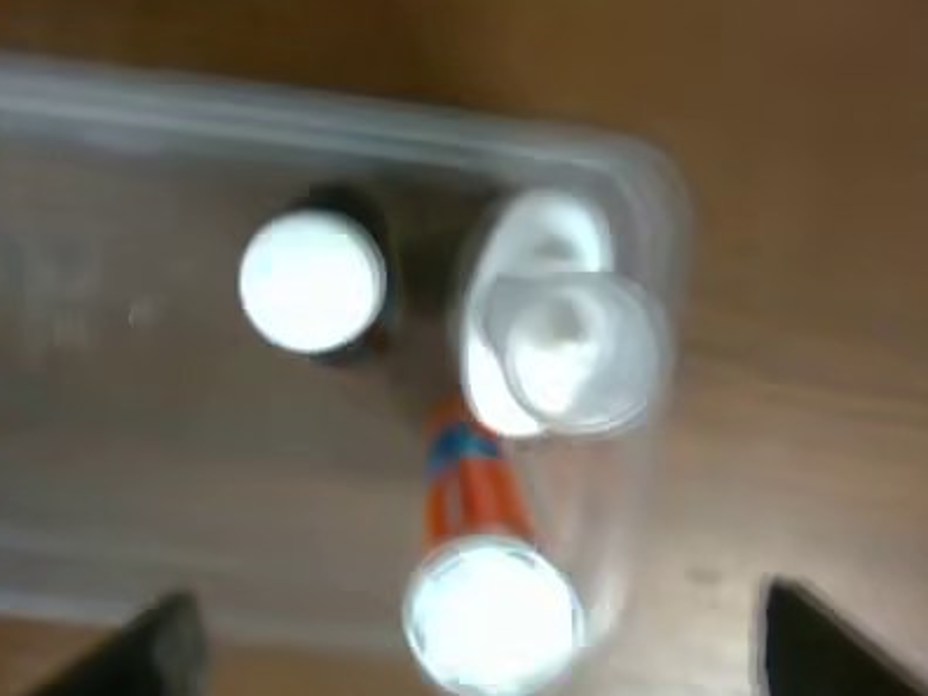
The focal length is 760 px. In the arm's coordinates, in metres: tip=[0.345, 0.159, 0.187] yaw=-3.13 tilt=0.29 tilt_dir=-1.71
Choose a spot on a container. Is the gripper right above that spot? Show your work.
Container: at (24, 439)
Spot straight below the gripper: (433, 376)
Offset right in the image ≈ -0.154 m
Offset up in the image ≈ -0.023 m
Image right, in the arm's axes = (cos(yaw), sin(yaw)) = (cos(-3.13), sin(-3.13)) = (-1.000, -0.012)
Image up, in the arm's axes = (-sin(yaw), cos(yaw)) = (0.012, -1.000)
Move = offset right × image right + offset up × image up = -0.154 × (-1.000, -0.012) + (-0.023) × (0.012, -1.000) = (0.154, 0.025) m
New position = tip + move = (0.345, 0.159) + (0.154, 0.025) = (0.499, 0.184) m
Length of the move = √(0.154² + 0.025²) = 0.156 m
Lined up (within 0.02 m)? 0.156 ≥ 0.02, so no
